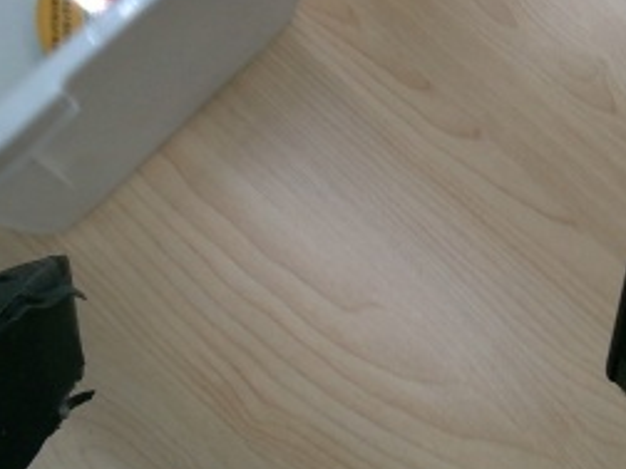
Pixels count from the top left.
- Tell me the distance between pixel (269, 8) and pixel (192, 135). Measure in mm. Reply in plain English.
- Taking depth into account, pixel (269, 8) and pixel (192, 135) are 66 mm apart.
- Give the range difference of pixel (376, 423) relative to pixel (269, 8). Measure in mm. Reply in plain English.
- The offset in depth of pixel (376, 423) relative to pixel (269, 8) is 37 mm.
- what's the real distance pixel (185, 433) to pixel (376, 423)
Measure in mm. Reply in plain English.
- Going straight from pixel (185, 433) to pixel (376, 423) covers 83 mm.
- How far off is pixel (192, 135) from whoever took this picture in mm? Reply in plain English.
- Pixel (192, 135) sits 240 mm from the camera.
- At what distance from the camera does pixel (185, 433) appear in mm? Reply in plain English.
- From the lens, pixel (185, 433) is about 225 mm away.
- I want to know how far pixel (418, 217) is from pixel (373, 420). Measure in mm. Reply in plain English.
- A straight line from pixel (418, 217) to pixel (373, 420) would be 95 mm long.
- Estimate the camera's range to pixel (75, 455). Measure in mm. Reply in plain English.
- From where the picture was taken, pixel (75, 455) is about 216 mm away.
